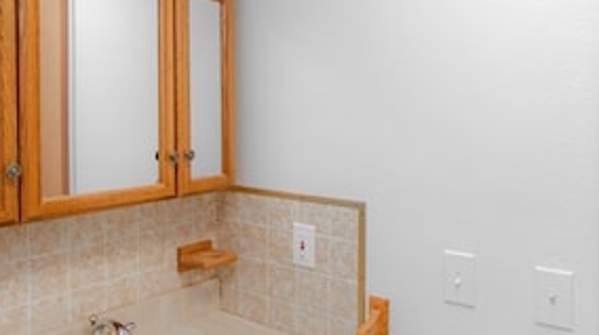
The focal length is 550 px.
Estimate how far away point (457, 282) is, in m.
1.31
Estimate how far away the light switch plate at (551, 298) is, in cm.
118.0
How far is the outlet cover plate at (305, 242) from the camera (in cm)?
158.2
